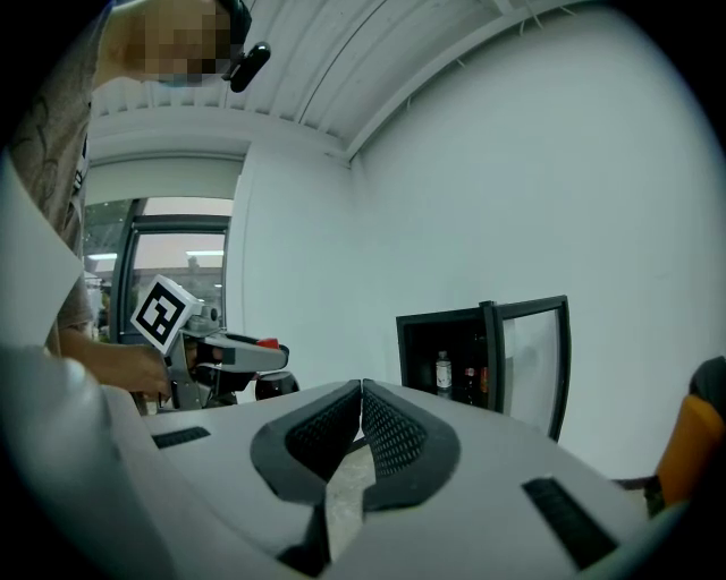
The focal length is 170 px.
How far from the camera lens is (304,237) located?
3.830 feet

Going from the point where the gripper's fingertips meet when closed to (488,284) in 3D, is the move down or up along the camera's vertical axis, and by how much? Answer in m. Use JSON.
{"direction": "up", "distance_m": 0.079}

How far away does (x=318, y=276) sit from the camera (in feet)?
3.835

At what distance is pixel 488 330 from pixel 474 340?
14.81 inches

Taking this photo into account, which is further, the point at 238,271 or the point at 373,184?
the point at 373,184

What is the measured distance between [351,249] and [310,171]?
0.812 meters

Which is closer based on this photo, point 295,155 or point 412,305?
point 412,305

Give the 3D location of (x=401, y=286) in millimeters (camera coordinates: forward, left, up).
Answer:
(1157, -253, 29)

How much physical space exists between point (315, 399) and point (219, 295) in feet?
4.747

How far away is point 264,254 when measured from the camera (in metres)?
1.001

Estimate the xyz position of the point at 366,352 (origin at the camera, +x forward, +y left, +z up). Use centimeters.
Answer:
(126.6, -2.2, -48.1)

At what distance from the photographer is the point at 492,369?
368 mm

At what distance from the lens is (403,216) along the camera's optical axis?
1143 millimetres

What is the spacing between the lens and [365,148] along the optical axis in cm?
146.9

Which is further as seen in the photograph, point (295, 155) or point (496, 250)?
point (295, 155)

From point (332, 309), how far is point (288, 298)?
31.1cm

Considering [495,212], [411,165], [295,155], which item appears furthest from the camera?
[295,155]

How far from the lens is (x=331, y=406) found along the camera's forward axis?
0.075m

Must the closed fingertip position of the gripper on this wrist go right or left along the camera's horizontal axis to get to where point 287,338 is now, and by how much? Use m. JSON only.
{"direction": "left", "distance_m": 0.466}

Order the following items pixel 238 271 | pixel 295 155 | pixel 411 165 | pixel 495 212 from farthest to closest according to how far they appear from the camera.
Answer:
1. pixel 295 155
2. pixel 411 165
3. pixel 238 271
4. pixel 495 212

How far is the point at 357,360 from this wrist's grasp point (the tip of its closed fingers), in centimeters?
120.4

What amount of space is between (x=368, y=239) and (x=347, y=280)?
39.0 cm

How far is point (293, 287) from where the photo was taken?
1065mm

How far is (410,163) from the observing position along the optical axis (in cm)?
108.2

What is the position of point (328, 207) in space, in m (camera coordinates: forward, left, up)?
(1.321, 0.295, 0.684)

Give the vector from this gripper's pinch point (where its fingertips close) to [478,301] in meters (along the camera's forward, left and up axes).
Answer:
(0.662, -0.581, -0.006)

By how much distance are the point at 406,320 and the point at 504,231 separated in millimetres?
638
